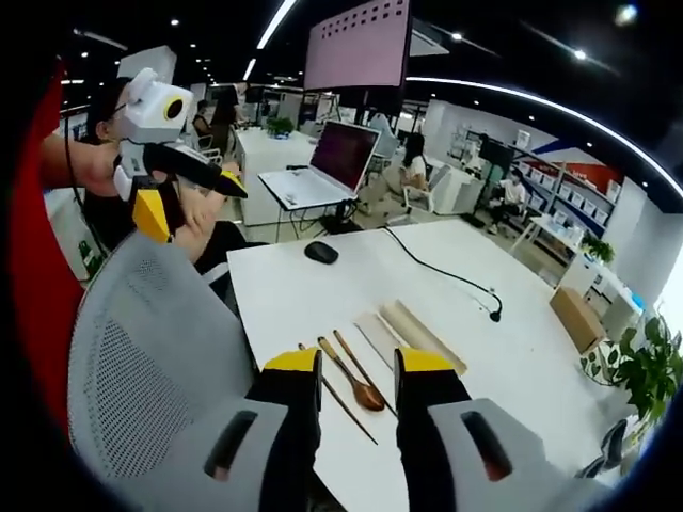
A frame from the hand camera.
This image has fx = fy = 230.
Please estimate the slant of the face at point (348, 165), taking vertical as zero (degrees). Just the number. 14
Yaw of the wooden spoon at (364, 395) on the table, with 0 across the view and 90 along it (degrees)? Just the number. 50
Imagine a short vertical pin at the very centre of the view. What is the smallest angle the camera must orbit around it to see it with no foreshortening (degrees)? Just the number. 34
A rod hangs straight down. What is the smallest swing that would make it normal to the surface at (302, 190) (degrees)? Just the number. 3
